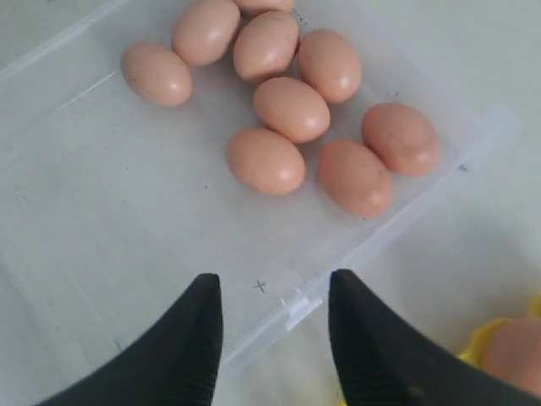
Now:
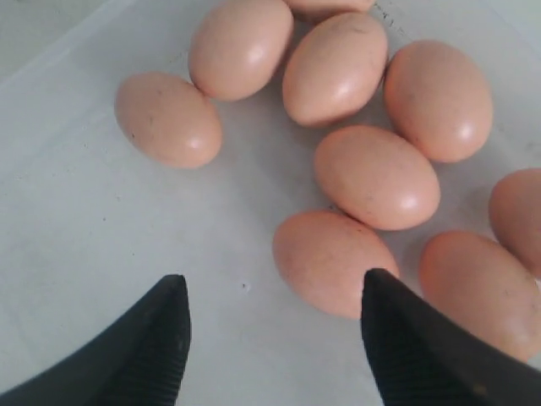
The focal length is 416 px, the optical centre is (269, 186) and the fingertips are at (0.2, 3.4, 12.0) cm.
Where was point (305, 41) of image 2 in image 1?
[247, 26]
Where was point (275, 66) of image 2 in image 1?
[228, 43]
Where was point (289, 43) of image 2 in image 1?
[237, 29]
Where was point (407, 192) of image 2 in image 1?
[310, 114]
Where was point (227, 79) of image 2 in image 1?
[197, 49]
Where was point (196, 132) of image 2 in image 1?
[176, 79]
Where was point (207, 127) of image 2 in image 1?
[183, 77]
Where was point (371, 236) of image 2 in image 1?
[289, 143]
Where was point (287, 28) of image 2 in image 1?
[236, 19]
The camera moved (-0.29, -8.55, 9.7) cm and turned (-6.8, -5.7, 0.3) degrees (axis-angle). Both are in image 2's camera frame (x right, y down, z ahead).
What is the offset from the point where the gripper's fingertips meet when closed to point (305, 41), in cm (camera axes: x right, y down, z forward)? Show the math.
Match in image 1: (247, 26)
Lens distortion: small
Corrected for the turn = (247, 26) rotated by (6.8, 5.7, -0.3) degrees = (287, -34)
Disparity in y = -34 − 41 = -75 px
Pixels from centre = -34 − 186 = -220 px
Depth = (focal length × move down − pixels from centre × move ahead) ÷ disparity = (416 × (-8.55) − (-220) × 9.7) ÷ (-75) = (-3556.8 − (-2134)) ÷ (-75) = -1422.8 ÷ (-75) = 19.0 cm
Right of the camera = (x − centre x) × depth ÷ focal length = (305 − 269) × 19.0 ÷ 416 = 1.6 cm
Down from the camera = (y − centre y) × depth ÷ focal length = (41 − 186) × 19.0 ÷ 416 = -6.6 cm
Offset = (right, down, depth) − fingertips = (1.6, -6.6, 19.0) − (0.2, 3.4, 12.0) = (1.4, -10.0, 7.0) cm
Between the fingers? no
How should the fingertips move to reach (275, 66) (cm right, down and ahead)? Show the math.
Match in image 1: (228, 43)
Lens distortion: small
Corrected for the turn = (228, 43) rotated by (6.8, 5.7, -0.3) degrees = (268, -14)
Disparity in y = -14 − 66 = -80 px
Pixels from centre = -14 − 186 = -200 px
Depth = (focal length × move down − pixels from centre × move ahead) ÷ disparity = (416 × (-8.55) − (-200) × 9.7) ÷ (-80) = (-3556.8 − (-1940)) ÷ (-80) = -1616.8 ÷ (-80) = 20.2 cm
Right of the camera = (x − centre x) × depth ÷ focal length = (275 − 269) × 20.2 ÷ 416 = 0.3 cm
Down from the camera = (y − centre y) × depth ÷ focal length = (66 − 186) × 20.2 ÷ 416 = -5.8 cm
Offset = (right, down, depth) − fingertips = (0.3, -5.8, 20.2) − (0.2, 3.4, 12.0) = (0.1, -9.2, 8.2) cm
Between the fingers? no
